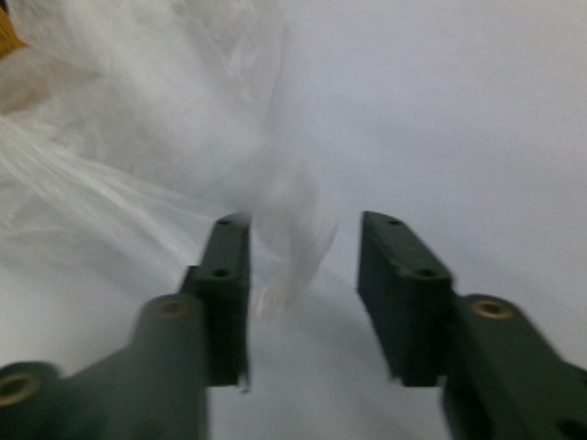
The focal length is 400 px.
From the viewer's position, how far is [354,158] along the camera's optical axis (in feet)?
0.51

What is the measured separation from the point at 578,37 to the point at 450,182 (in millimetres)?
100

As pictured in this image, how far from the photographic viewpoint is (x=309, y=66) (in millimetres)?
182

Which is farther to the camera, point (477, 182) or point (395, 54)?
point (395, 54)

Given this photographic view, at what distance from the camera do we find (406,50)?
7.18 inches

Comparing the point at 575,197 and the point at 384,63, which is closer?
the point at 575,197

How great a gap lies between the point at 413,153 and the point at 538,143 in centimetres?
4.5

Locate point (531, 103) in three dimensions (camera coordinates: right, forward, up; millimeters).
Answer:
(94, 162, 46)

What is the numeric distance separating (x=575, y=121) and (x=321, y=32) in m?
0.11

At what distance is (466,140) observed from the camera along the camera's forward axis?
0.16m

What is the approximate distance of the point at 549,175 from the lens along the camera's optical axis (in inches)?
5.73

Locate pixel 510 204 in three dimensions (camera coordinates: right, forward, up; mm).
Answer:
(74, 140, 5)

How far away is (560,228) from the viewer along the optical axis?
0.14 metres

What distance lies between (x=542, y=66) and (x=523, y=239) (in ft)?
0.28

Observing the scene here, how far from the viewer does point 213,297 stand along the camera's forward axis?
0.243 ft

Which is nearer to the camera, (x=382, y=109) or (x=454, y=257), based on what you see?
(x=454, y=257)

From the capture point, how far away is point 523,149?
0.15m
